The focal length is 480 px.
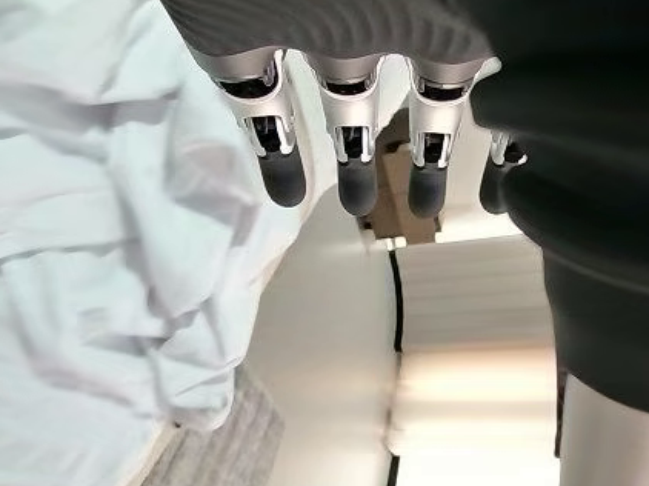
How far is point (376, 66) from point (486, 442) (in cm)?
212.8

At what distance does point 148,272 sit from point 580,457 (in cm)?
27.3

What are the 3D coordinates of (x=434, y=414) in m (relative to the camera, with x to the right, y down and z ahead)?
(0.503, 0.791, 2.087)

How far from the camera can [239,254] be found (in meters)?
0.335

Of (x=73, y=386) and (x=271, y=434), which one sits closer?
(x=73, y=386)

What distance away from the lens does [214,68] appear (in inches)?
4.28

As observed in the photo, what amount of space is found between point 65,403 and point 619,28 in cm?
30.8

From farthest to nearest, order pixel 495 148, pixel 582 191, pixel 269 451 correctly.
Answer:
pixel 269 451, pixel 495 148, pixel 582 191

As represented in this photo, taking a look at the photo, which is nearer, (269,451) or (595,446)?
(595,446)

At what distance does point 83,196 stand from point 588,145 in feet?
0.897

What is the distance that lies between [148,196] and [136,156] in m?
0.023

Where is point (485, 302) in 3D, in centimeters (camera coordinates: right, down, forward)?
(82.3, 30.0, 236.0)

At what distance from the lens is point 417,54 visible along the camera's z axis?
0.266 ft

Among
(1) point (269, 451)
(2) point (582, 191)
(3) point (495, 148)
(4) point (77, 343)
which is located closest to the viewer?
(2) point (582, 191)

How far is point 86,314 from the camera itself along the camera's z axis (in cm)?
27.7

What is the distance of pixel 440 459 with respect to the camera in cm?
205.8

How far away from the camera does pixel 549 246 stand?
0.060 metres

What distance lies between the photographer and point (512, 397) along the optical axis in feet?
6.706

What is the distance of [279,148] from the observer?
0.491 feet

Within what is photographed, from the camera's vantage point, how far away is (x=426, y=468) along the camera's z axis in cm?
204.8

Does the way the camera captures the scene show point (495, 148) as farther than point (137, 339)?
No

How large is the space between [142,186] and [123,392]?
4.95 inches

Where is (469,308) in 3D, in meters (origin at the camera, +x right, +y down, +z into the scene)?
(0.753, 0.336, 2.396)
